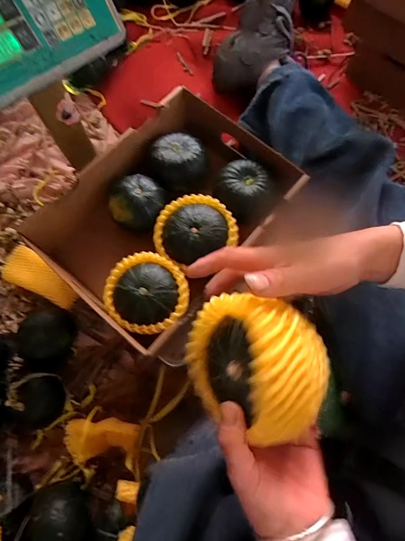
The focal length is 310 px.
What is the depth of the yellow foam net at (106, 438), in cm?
47.4
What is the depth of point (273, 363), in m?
0.22
